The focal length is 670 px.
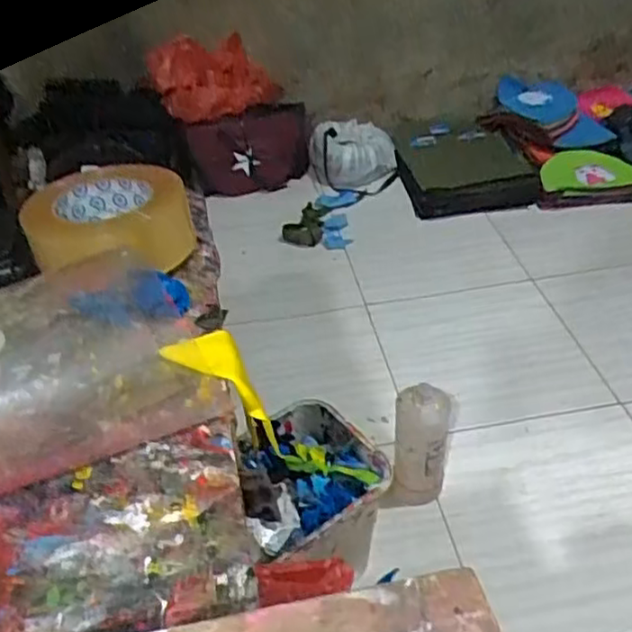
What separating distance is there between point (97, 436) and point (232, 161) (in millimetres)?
1666

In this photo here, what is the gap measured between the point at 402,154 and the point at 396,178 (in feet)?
0.358

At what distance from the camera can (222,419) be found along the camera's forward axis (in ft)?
1.356

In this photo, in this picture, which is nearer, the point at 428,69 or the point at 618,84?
the point at 428,69

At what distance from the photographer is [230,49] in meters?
1.673

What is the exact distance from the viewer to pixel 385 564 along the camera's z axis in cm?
105.6

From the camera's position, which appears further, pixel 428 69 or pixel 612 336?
pixel 428 69

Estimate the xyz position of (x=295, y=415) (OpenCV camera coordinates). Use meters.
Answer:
(-0.030, 0.146, 0.981)

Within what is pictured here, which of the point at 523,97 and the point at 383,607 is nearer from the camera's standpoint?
the point at 383,607

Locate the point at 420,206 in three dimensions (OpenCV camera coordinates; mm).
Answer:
(307, -320, 1952)

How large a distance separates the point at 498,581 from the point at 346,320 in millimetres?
652

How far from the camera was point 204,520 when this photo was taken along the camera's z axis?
36.3cm

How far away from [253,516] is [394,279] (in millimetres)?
954

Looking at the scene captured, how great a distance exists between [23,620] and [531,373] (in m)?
1.215

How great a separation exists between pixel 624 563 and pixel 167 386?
36.21 inches

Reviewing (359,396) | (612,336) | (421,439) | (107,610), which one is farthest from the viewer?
(612,336)

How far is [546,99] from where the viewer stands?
86.97 inches

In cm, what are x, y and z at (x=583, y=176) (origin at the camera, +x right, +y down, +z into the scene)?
(76.9, -40.2, 191.5)

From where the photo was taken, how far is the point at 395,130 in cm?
210.7

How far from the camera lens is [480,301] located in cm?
155.5

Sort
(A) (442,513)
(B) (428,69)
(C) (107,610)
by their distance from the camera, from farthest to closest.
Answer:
(B) (428,69), (A) (442,513), (C) (107,610)

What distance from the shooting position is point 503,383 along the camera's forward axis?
4.476ft

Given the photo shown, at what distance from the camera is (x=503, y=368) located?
4.578 feet
